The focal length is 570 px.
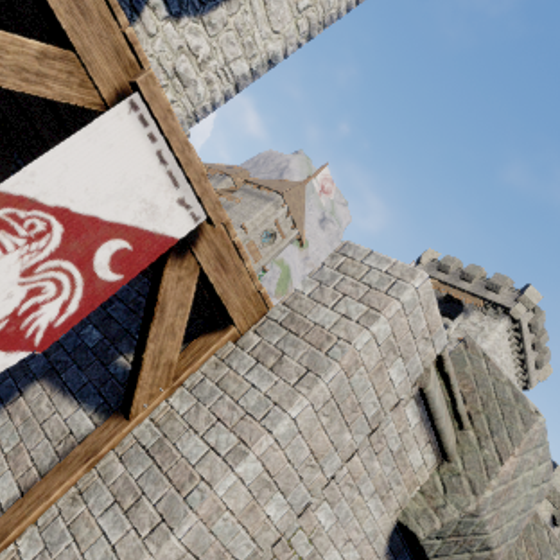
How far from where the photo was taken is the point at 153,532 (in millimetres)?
4149

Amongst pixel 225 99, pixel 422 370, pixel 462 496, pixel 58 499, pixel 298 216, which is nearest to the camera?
pixel 58 499

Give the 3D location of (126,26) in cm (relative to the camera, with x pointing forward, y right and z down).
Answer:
(354, -101, -167)

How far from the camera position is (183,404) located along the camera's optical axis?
4.86 meters

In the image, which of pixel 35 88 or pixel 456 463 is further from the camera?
pixel 456 463

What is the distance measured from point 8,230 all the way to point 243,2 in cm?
838

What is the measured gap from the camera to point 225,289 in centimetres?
495

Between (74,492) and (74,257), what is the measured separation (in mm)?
2037

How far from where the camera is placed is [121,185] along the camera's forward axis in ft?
12.4

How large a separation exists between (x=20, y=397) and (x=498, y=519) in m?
4.94

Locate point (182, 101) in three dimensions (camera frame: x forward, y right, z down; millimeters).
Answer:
(10072, -1803, -3279)

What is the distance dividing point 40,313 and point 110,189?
0.93 m

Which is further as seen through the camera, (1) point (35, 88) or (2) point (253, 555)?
(2) point (253, 555)

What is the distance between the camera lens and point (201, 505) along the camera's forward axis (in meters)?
4.18

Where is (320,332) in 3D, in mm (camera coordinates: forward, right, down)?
(4904, 318, 415)

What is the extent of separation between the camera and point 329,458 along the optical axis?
194 inches

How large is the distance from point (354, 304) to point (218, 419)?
1474mm

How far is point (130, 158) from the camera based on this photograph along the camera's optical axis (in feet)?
12.3

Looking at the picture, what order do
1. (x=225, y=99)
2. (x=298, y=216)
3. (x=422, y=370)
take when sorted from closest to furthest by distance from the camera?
(x=422, y=370), (x=225, y=99), (x=298, y=216)

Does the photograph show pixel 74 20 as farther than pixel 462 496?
No

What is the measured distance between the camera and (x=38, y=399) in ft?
18.1

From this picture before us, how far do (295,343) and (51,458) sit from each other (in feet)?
7.49

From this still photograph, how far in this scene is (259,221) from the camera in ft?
190
